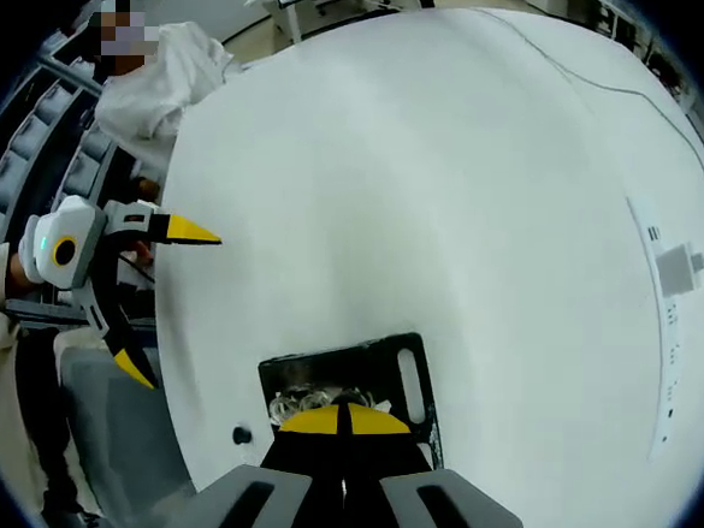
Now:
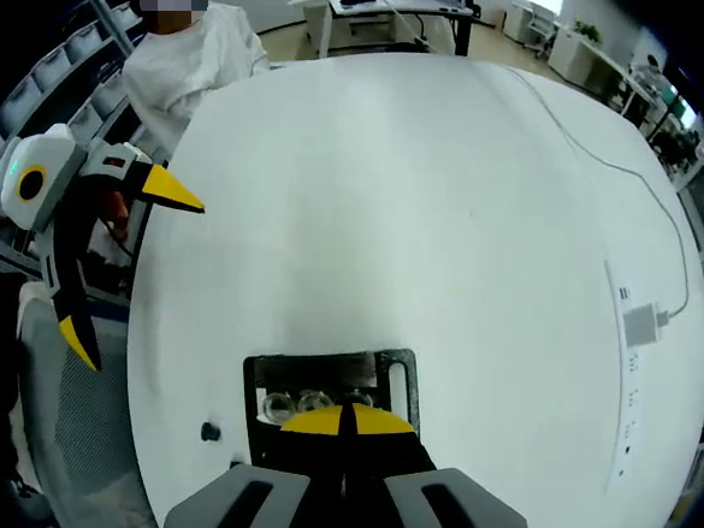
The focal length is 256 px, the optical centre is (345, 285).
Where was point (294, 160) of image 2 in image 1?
[278, 157]
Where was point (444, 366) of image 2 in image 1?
[460, 346]
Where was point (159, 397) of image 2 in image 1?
[195, 409]
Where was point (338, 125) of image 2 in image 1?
[316, 111]
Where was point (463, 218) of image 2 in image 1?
[461, 180]
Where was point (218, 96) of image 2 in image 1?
[198, 111]
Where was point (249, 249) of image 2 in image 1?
[251, 255]
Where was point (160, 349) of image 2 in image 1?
[189, 364]
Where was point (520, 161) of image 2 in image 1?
[515, 106]
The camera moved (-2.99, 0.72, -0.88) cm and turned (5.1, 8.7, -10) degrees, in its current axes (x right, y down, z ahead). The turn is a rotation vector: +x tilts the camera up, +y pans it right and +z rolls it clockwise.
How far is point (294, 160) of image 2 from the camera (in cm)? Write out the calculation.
Match in image 1: (278, 157)
Lens distortion: too large to triangulate
Depth by eye ~ 25.5 cm
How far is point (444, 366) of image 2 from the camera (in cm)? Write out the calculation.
Match in image 1: (460, 346)
Lens distortion: too large to triangulate
Depth by eye ~ 17.9 cm
